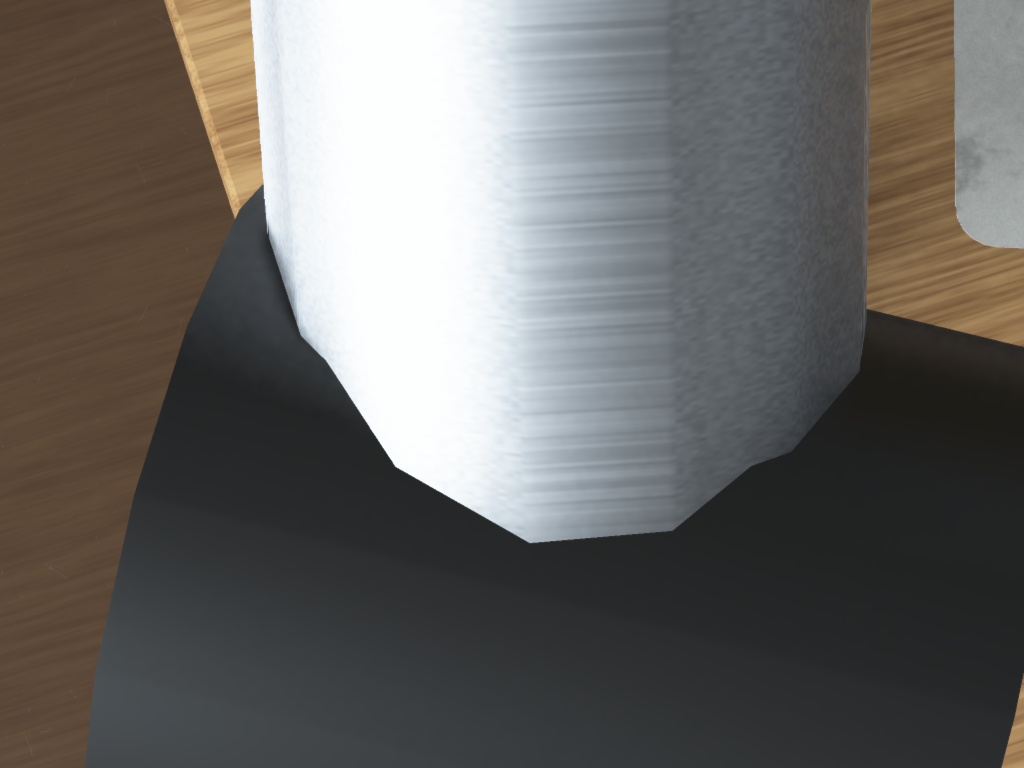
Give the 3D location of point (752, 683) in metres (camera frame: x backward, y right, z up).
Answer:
(-0.285, 0.023, -0.029)

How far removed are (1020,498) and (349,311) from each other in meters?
0.069

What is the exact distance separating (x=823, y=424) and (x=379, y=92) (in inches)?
2.29

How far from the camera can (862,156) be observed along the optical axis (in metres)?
0.292

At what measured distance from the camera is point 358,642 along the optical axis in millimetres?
288

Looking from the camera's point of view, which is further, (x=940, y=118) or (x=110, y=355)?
(x=110, y=355)

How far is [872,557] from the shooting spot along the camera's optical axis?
11.32 inches

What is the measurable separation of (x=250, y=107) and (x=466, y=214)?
0.611 metres

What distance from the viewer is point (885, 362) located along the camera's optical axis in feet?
0.996

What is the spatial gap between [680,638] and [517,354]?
3.2 cm

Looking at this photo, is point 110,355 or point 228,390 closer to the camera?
point 228,390

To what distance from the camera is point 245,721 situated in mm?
291

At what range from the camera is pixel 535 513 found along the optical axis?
0.286m

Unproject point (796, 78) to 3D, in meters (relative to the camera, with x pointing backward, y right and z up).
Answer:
(-0.277, 0.027, 0.029)

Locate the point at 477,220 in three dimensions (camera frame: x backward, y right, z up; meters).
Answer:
(-0.276, -0.003, 0.015)

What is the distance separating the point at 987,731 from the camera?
28.3cm

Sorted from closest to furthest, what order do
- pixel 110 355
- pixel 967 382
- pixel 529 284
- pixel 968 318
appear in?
pixel 529 284, pixel 967 382, pixel 968 318, pixel 110 355

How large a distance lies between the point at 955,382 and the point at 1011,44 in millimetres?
601

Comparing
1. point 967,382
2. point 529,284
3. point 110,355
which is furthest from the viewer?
point 110,355

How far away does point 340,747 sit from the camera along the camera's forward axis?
29.0 centimetres

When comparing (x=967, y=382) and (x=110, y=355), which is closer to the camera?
(x=967, y=382)

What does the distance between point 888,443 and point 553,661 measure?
0.134ft

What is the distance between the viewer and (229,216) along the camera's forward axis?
1.737m
